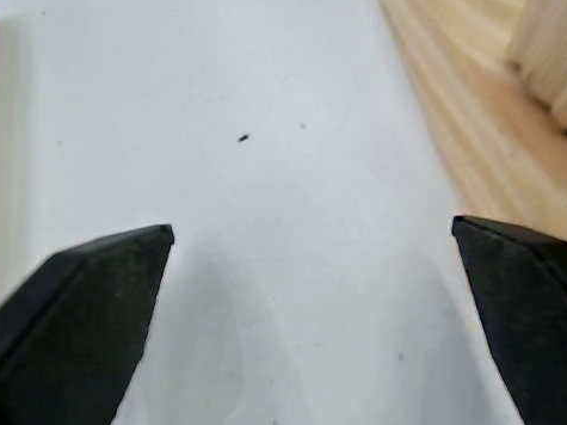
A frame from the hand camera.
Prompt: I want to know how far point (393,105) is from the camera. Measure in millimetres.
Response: 142 millimetres

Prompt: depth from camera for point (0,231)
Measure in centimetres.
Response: 12.0 centimetres

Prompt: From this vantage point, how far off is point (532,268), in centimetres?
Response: 6.5 centimetres

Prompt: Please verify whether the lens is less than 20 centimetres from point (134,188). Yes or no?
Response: Yes

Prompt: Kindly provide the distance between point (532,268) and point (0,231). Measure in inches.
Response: 5.8 inches

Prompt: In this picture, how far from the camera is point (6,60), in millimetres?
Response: 161 millimetres

